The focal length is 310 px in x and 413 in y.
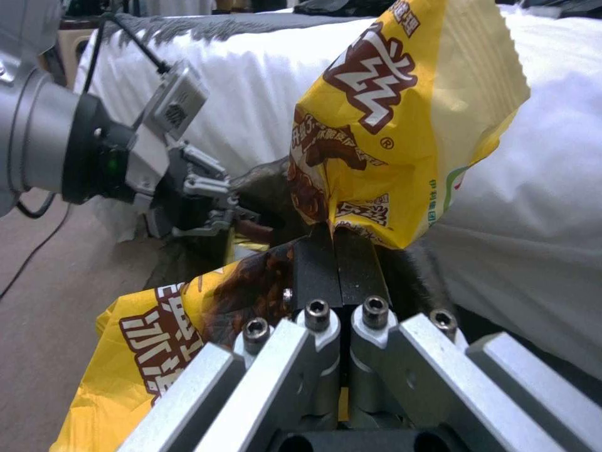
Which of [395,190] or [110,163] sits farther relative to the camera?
[110,163]

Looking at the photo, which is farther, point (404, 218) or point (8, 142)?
point (8, 142)

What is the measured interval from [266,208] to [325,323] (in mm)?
214

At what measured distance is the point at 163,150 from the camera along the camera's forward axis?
0.258 metres

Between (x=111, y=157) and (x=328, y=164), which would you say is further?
(x=111, y=157)

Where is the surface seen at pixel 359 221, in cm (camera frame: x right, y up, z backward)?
(2.3, 0.1, -12.5)

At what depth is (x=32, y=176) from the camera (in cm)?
20.9

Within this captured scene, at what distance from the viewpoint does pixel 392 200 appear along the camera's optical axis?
4.74 inches

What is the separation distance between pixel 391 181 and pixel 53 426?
0.750m

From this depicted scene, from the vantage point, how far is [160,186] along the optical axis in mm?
258

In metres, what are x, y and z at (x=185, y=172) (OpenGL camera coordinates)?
(-0.106, 0.036, -0.278)

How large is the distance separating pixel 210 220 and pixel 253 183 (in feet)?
0.157

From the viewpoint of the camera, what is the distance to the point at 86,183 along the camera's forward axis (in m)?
0.226

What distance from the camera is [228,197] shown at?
11.05 inches

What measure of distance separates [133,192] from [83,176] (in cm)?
3.4

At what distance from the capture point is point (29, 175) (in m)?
0.208

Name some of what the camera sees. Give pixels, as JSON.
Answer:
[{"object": "yellow snack wrapper", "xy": [402, 126]}]

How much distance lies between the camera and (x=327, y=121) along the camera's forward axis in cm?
11.7
